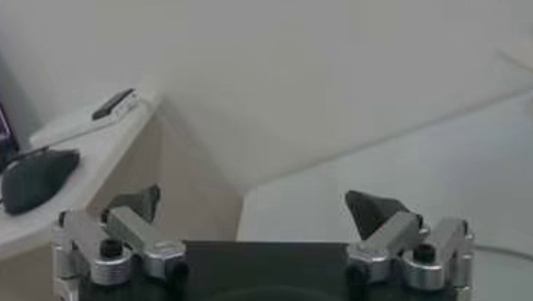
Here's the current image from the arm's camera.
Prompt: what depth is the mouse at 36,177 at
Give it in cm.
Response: ~49.1 cm

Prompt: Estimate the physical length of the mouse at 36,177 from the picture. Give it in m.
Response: ~0.091 m

